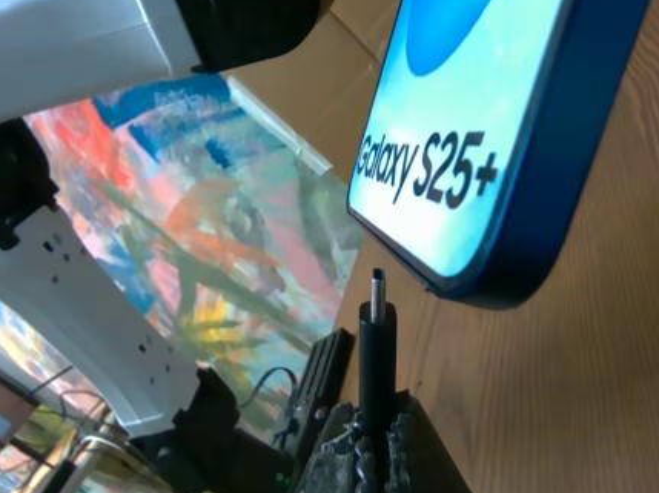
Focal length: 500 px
The sideways correction needed to align the end effector with the phone located at 509,49 is 0.6 in to the right.
In the wrist camera image, the vertical offset of the phone located at 509,49 from the gripper's pointing line is 2.7 in up.
The camera is separated from the phone located at 509,49 by 2.0 in.
